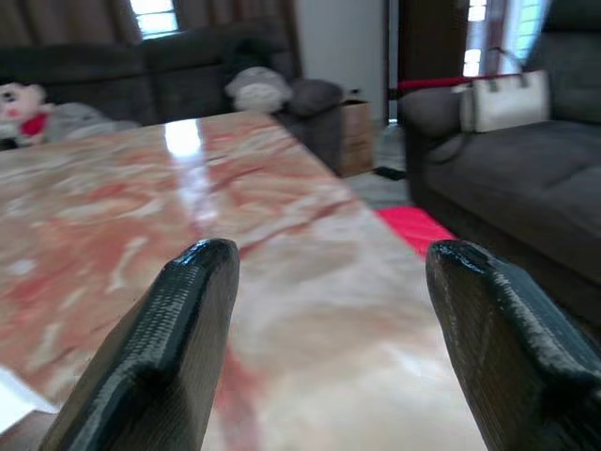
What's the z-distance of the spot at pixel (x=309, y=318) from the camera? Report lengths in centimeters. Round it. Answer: 22 centimeters.
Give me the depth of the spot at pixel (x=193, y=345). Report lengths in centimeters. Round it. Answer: 6 centimeters.
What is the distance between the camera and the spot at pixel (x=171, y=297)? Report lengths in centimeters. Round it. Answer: 7 centimeters.
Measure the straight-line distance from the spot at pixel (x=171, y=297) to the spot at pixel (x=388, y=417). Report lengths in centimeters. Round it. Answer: 13 centimeters.
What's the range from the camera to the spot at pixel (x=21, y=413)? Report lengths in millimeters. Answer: 146 millimeters.
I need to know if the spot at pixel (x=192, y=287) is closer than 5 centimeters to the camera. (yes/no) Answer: No.
